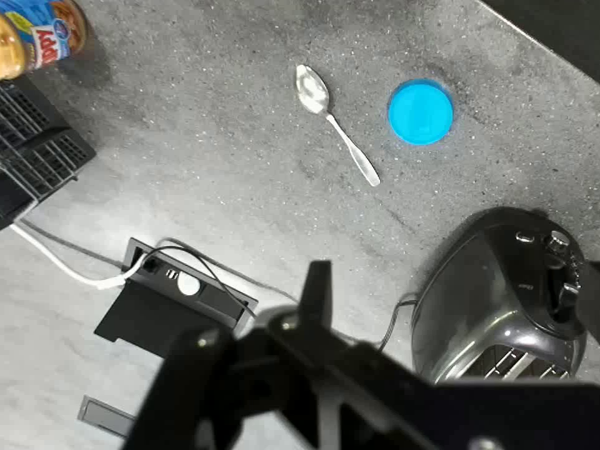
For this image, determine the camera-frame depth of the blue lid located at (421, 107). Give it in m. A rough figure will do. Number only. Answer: 0.51
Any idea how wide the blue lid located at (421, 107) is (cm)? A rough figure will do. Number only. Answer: 7
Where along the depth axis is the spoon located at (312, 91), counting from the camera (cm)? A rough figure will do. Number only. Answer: 53
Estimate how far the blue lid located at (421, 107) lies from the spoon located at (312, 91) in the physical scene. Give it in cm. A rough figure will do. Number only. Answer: 13
